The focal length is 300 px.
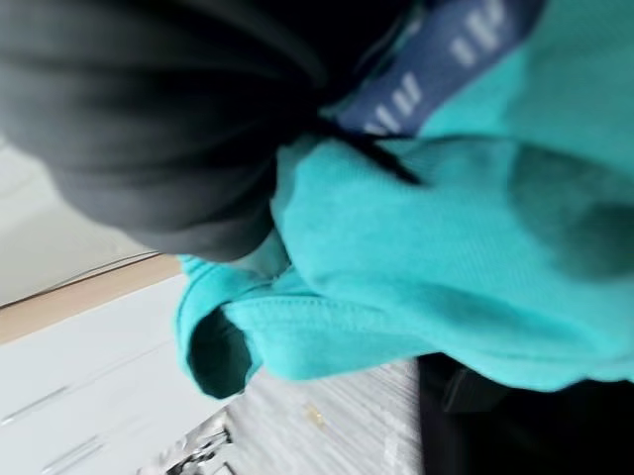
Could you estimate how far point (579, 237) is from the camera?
0.065 m

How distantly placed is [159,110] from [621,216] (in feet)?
0.330

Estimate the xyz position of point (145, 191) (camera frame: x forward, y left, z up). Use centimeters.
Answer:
(7.4, 4.1, 1.4)

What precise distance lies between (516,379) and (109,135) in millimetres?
123

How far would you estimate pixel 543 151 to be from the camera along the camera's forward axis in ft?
0.210

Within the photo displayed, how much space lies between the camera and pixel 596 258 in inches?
2.60

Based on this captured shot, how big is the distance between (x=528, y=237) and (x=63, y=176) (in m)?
0.111

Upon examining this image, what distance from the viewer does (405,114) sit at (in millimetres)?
73

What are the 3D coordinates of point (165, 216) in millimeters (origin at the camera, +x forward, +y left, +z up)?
(80, 38, 9)

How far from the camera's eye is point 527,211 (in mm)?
66

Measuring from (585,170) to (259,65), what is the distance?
0.073 m

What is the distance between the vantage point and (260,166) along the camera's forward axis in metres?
0.084

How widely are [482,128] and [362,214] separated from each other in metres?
0.033

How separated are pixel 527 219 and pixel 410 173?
0.091 feet

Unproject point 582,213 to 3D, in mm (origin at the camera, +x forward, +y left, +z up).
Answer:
(64, -59, 8)

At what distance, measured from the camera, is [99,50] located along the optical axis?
0.052 meters

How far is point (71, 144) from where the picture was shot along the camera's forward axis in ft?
0.215

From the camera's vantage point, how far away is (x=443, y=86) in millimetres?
76
